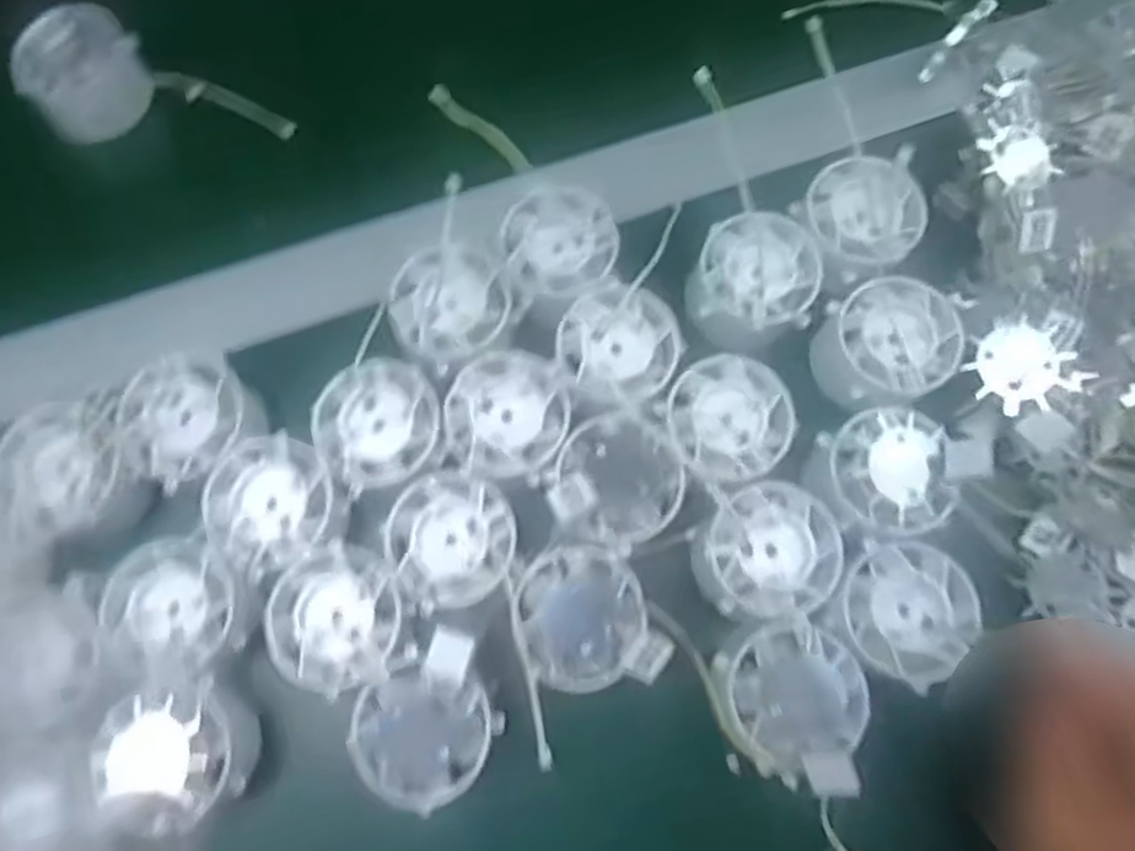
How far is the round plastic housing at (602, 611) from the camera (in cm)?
31.1
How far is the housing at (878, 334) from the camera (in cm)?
35.4
